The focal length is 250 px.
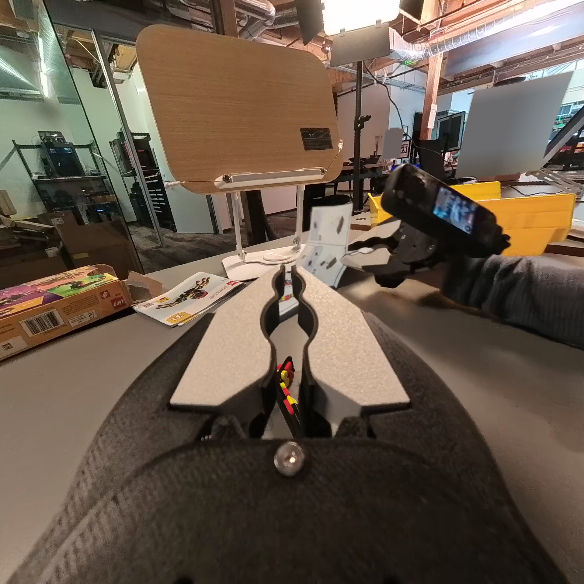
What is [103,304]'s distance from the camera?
33.5 cm

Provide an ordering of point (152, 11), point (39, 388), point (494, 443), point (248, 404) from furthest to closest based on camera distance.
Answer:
point (152, 11) → point (39, 388) → point (494, 443) → point (248, 404)

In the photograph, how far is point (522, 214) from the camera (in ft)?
1.286

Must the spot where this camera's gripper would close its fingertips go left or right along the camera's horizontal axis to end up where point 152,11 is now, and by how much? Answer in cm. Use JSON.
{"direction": "left", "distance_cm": 163.0}

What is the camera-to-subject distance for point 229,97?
0.403 meters

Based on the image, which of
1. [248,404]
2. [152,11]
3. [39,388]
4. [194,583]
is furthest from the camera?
[152,11]

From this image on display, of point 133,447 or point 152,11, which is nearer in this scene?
point 133,447

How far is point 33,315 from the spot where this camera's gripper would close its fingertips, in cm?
33.0

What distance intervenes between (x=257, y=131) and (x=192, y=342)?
0.455 m

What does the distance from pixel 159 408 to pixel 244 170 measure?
432 mm

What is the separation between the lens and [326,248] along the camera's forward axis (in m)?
0.418

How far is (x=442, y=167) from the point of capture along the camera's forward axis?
2.180m

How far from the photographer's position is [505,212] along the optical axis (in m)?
0.396

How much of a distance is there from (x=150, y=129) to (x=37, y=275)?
10.171 ft

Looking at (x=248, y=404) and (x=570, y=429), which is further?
(x=570, y=429)

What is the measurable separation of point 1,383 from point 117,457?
315 mm

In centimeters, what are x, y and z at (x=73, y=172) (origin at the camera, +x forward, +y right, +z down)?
(353.5, -314.9, -172.3)

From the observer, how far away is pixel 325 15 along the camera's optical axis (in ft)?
2.280

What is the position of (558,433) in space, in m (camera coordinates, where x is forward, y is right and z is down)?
(0.160, 0.174, 0.092)

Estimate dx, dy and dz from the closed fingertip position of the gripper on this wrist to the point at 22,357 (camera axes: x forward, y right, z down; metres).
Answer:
(0.125, -0.305, 0.089)

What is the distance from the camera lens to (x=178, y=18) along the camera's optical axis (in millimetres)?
3038

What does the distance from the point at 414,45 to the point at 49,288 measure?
681.4 cm

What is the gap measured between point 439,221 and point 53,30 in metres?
2.939

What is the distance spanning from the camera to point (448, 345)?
0.802 ft

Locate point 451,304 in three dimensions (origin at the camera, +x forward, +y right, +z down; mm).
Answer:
(312, 203, 16)

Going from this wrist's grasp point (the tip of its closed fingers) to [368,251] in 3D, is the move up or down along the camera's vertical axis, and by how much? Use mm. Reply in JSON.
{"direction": "up", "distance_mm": 41}

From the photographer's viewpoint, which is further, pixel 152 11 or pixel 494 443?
pixel 152 11
